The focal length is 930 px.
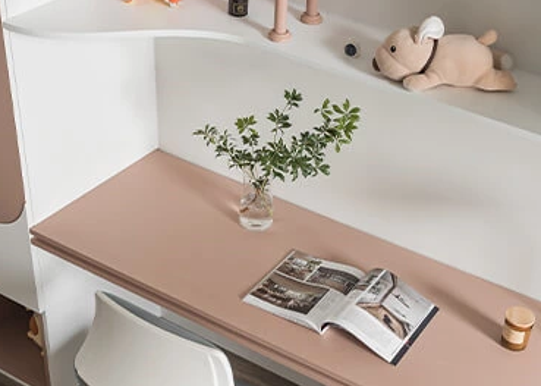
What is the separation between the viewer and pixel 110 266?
2.37 m

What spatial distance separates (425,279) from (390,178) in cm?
28

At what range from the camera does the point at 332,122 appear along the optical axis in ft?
8.13

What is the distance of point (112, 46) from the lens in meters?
2.56

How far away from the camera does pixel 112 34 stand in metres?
2.25

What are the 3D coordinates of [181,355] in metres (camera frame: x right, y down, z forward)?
(-0.16, 0.28, 1.61)

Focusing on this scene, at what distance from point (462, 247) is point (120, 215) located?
93 cm

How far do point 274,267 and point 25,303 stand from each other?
81 centimetres

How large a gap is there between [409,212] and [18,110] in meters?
1.03

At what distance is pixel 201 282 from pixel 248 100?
21.8 inches

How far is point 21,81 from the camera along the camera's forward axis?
236cm

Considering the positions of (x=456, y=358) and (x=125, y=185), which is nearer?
(x=456, y=358)

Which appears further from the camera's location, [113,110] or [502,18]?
[113,110]

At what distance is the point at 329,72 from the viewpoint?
233 cm

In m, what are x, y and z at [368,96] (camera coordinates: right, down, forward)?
(0.25, -0.24, 2.36)

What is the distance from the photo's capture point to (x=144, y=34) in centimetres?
224

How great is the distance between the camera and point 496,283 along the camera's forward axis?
2367mm

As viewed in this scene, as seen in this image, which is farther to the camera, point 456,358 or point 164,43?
point 164,43

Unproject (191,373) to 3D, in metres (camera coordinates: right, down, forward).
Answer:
(-0.14, 0.31, 1.62)

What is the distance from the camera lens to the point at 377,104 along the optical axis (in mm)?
2358

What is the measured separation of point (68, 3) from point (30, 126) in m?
0.33
